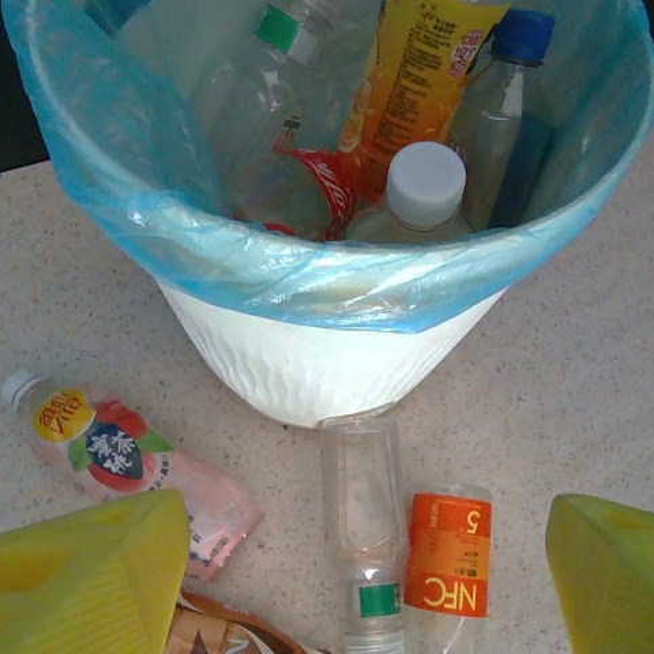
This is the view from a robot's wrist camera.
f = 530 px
If this image were split down the middle into two tiles, which tile would lack the orange-label bottle located at (450, 527), left or right?
=> left
If a horizontal line sweeps up the photo from its bottom edge, which would it touch first, the orange-label bottle located at (450, 527) or the orange juice bottle located at (429, 40)?
=> the orange-label bottle
If you covered the half of the photo that does show the orange juice bottle located at (429, 40), which half would stay visible, right or left?
=> left
In a list sorted by increasing x-coordinate, would an object exactly at the image centre come before or after the orange juice bottle located at (429, 40)?
=> before
